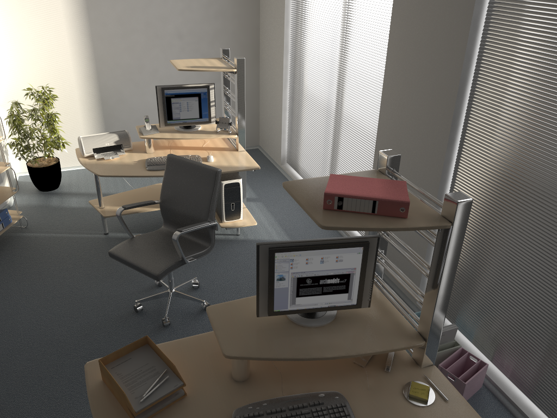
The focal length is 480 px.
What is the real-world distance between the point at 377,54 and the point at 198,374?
2740 mm

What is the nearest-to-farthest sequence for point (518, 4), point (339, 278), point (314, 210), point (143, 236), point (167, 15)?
point (314, 210) → point (339, 278) → point (518, 4) → point (143, 236) → point (167, 15)

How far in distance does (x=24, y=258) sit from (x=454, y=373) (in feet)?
11.5

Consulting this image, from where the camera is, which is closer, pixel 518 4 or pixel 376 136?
pixel 518 4

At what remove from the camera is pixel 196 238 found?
350 centimetres

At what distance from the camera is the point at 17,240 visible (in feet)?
14.3

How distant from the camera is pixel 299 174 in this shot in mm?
5562

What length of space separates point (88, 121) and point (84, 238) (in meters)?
1.82

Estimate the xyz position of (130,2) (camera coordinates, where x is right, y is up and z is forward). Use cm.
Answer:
(-161, 225, 525)

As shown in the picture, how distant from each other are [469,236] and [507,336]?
637 millimetres

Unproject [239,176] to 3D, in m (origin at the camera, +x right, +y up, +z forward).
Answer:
(-0.35, 0.29, 4.37)

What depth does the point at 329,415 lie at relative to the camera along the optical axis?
1.90 metres

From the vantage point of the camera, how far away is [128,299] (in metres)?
3.67

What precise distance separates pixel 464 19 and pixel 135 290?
296 cm

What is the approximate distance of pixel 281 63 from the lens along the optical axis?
5.41 metres

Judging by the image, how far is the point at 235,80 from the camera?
13.7 feet

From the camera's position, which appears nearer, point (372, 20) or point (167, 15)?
point (372, 20)

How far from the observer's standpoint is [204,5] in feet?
18.2

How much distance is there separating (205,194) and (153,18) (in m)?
3.05

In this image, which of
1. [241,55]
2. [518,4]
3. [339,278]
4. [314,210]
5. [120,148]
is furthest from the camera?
[241,55]

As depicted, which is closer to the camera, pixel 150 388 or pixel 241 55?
pixel 150 388

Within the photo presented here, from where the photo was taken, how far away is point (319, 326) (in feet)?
7.02

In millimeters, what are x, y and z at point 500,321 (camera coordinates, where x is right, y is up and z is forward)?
(1350, -684, 2938)
